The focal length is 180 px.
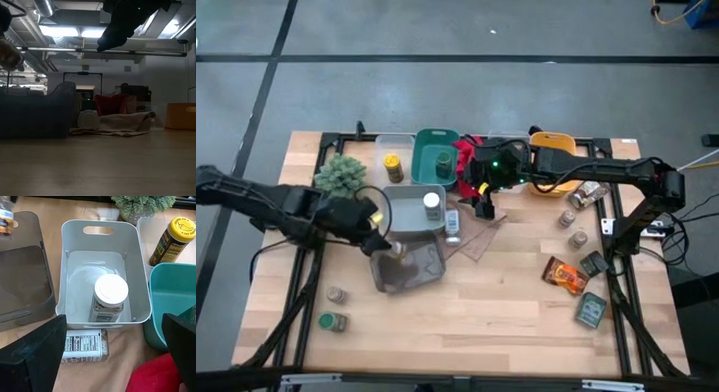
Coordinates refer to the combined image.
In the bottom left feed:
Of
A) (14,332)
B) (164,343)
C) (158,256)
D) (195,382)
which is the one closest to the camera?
(195,382)

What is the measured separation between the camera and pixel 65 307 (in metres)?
0.329

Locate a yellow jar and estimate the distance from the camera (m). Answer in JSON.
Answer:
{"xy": [172, 240], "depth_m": 0.311}

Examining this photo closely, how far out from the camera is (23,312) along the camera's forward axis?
0.257 meters

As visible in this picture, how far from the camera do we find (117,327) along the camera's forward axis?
278mm

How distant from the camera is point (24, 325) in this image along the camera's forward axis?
0.312m

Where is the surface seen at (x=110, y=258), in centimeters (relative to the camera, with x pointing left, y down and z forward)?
(-2.8, -7.8, 39.4)

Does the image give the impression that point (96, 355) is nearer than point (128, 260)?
Yes

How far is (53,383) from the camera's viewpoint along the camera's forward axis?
0.291ft

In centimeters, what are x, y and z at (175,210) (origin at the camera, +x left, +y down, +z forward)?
(-21.5, -23.1, 48.8)

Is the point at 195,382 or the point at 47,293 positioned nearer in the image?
the point at 195,382

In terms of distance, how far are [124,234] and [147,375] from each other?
0.257 meters

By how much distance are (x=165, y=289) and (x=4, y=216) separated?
0.306 metres

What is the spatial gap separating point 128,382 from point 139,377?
0.019 meters

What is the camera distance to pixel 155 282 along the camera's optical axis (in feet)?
1.109

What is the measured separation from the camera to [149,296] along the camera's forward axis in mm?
271

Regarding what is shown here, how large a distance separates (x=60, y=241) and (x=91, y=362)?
0.271m

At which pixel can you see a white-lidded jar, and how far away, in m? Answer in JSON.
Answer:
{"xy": [109, 296], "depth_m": 0.228}

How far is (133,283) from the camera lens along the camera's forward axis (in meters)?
0.339
